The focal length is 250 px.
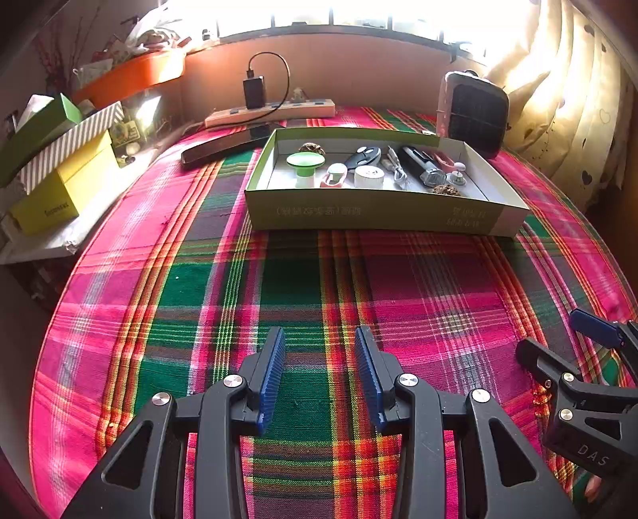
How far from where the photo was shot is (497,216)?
0.542 ft

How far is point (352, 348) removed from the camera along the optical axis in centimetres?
12.4

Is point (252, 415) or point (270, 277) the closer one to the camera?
point (252, 415)

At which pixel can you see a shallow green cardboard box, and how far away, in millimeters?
[382,215], 171 millimeters

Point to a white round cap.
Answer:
(368, 175)

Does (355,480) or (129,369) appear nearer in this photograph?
(355,480)

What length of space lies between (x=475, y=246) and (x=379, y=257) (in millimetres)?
89

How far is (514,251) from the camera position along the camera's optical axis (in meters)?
0.171

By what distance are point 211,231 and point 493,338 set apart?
0.220 metres

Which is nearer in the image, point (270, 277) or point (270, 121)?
point (270, 277)

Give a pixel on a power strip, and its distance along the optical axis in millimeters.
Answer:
[303, 111], 387 millimeters

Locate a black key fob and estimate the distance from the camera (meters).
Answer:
[363, 156], 0.230 meters

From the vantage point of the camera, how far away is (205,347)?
0.124m

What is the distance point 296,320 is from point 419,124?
473 millimetres

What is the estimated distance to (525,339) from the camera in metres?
0.108

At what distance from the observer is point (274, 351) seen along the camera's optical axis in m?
0.098

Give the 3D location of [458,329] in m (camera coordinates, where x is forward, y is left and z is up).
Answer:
(0.128, -0.083, -0.034)

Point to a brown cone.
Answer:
[312, 148]

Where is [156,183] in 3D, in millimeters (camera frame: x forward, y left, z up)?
(254, 210, 114)

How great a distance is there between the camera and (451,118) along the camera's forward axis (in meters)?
0.270

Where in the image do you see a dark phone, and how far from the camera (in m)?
(227, 145), 0.287 m

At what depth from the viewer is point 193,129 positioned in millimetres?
412

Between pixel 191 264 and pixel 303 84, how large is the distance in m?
0.538
